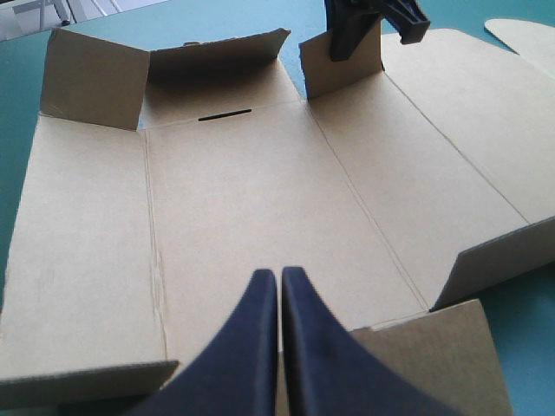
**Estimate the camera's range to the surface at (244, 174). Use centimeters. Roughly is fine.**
41cm

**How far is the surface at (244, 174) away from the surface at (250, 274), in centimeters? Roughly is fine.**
11cm

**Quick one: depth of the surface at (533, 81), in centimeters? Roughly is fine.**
49cm

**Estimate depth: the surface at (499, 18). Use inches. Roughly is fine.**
24in

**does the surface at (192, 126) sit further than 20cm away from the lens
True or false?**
true

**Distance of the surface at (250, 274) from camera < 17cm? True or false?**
false

